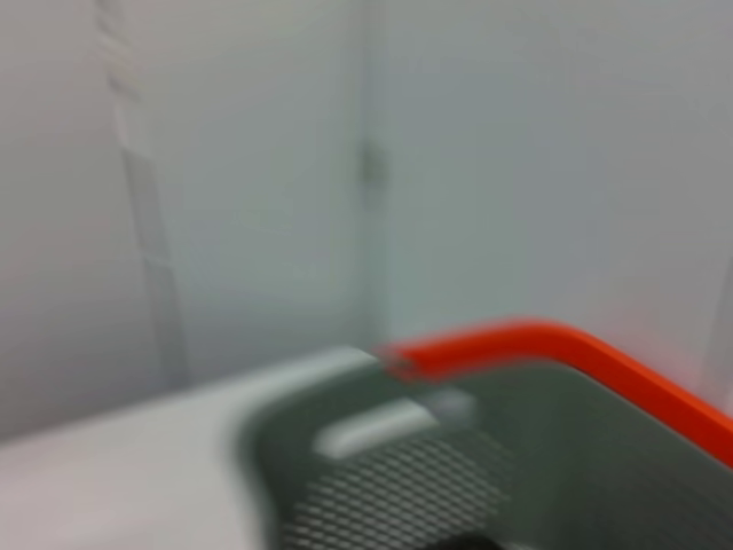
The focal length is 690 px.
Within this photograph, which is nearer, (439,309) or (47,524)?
(47,524)

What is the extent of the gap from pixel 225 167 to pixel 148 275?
143 mm

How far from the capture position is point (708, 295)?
385 mm

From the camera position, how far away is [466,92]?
0.553m

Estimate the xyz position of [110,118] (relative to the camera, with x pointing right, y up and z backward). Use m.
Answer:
(-0.248, 0.152, -0.660)

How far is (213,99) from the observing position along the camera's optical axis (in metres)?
0.696

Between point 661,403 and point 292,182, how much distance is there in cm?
48.2

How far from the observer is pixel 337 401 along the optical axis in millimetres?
407

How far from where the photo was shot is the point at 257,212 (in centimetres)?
77.2

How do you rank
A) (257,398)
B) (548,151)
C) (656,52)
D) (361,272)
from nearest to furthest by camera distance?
(656,52), (548,151), (257,398), (361,272)

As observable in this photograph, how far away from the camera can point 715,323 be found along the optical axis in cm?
38.4

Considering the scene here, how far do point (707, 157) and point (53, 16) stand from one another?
53.2cm

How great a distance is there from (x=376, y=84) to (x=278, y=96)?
10.7 centimetres

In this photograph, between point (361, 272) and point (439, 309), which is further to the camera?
point (361, 272)

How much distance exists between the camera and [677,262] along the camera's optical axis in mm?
401

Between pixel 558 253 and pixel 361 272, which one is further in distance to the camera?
pixel 361 272

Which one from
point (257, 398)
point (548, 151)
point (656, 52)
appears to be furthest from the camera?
point (257, 398)

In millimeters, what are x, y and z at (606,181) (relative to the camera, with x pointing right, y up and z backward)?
(147, 61, -439)

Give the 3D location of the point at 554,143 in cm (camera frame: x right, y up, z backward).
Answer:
(12.4, 9.2, -47.6)

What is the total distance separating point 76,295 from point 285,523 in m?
0.409

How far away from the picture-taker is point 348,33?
72.5 centimetres

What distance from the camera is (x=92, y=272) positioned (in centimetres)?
72.0

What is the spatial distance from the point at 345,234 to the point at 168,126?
0.784ft
